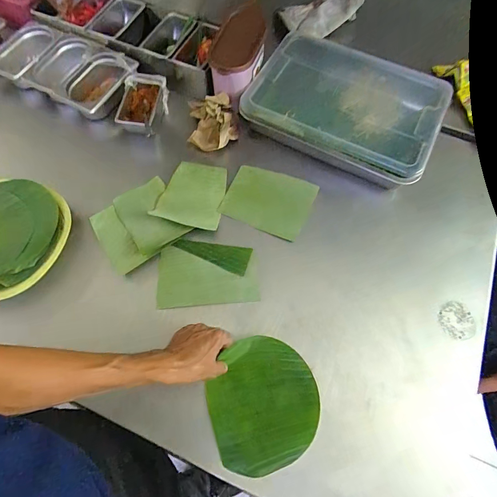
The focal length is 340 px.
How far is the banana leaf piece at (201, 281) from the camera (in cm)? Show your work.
Edge pixels: (157, 280), (256, 272)
Real size ≈ 18.3 cm
Size in the image = √((256 - 157)² + (280 - 272)²) = 99 px
Depth = focal length · real size / size in the image = 340 · 18.3 / 99 = 62.8 cm
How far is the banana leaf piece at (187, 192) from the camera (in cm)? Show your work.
Edge pixels: (148, 212), (218, 227)
Real size ≈ 14.0 cm
Size in the image = √((218 - 148)² + (227 - 212)²) = 72 px
Depth = focal length · real size / size in the image = 340 · 14.0 / 72 = 66.1 cm
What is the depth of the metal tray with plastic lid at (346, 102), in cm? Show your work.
Edge pixels: (258, 73), (435, 142)
Real size ≈ 41.6 cm
Size in the image = √((435 - 258)² + (142 - 73)²) = 190 px
Depth = focal length · real size / size in the image = 340 · 41.6 / 190 = 74.4 cm
